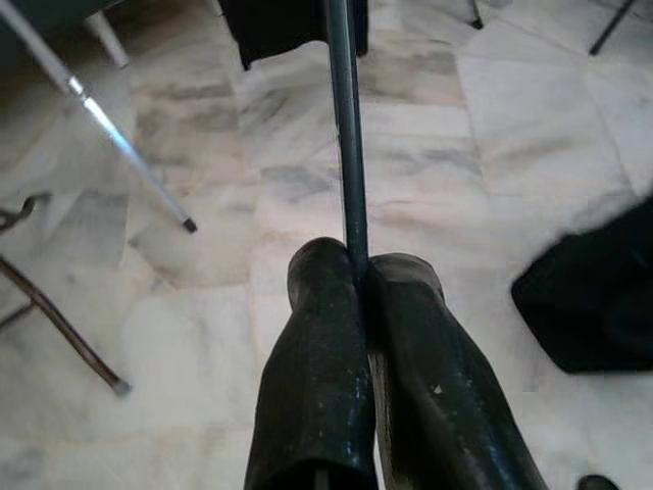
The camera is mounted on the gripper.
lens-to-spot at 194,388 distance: 82.4 cm
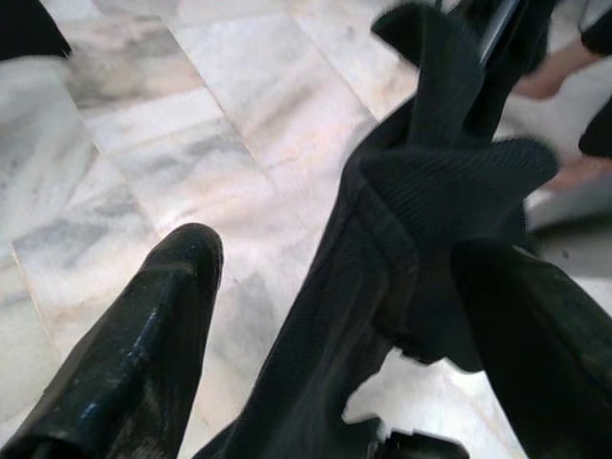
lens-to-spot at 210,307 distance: 8.9 cm
